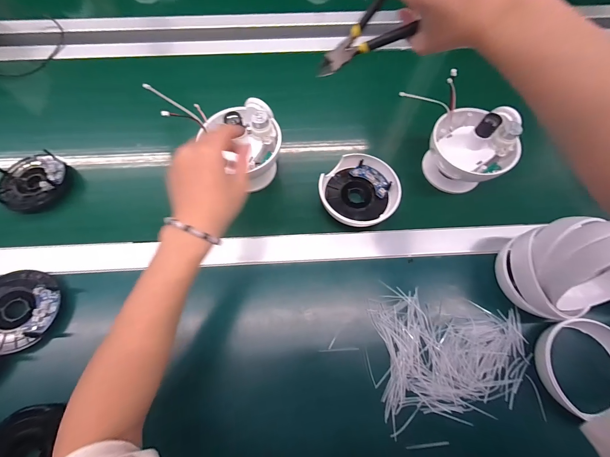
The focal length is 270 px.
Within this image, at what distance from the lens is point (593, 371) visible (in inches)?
14.69

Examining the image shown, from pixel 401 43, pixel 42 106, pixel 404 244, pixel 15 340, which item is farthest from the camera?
pixel 42 106

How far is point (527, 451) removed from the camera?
0.318 meters

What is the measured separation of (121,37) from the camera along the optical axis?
0.625m

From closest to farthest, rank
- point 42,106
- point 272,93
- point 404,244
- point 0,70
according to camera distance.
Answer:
point 404,244 → point 0,70 → point 42,106 → point 272,93

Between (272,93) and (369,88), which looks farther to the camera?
(272,93)

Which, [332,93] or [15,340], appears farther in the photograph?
[332,93]

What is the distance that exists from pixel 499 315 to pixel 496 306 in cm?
1.2

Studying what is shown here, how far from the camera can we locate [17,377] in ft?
1.095

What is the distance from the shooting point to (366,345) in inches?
14.01

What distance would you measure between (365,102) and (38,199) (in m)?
0.903

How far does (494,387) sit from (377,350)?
149 mm

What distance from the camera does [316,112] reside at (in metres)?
1.058

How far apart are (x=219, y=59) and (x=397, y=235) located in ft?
2.731

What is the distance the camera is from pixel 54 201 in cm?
42.1

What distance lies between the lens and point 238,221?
0.420 meters

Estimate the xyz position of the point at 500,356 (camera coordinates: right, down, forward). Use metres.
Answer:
(0.253, 0.166, 0.355)

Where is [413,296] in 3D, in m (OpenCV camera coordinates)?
(0.151, 0.095, 0.379)

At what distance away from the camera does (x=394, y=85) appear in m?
0.838

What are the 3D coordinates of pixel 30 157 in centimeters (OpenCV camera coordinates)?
(-45.3, -11.7, 44.3)

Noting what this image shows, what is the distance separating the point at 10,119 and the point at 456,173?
0.993 m

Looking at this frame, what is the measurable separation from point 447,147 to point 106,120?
0.898 m

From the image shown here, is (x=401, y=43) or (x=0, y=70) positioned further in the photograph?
(x=0, y=70)
